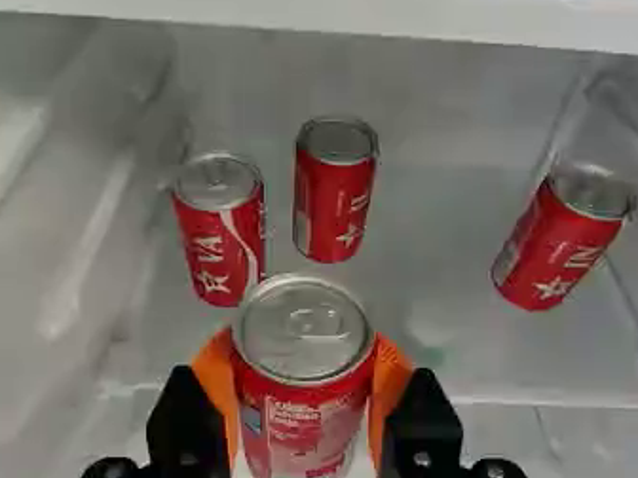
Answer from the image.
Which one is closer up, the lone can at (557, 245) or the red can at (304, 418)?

the red can

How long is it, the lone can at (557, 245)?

10.9 cm

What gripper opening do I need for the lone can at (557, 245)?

5.7 cm

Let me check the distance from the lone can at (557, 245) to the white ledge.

23.1 cm

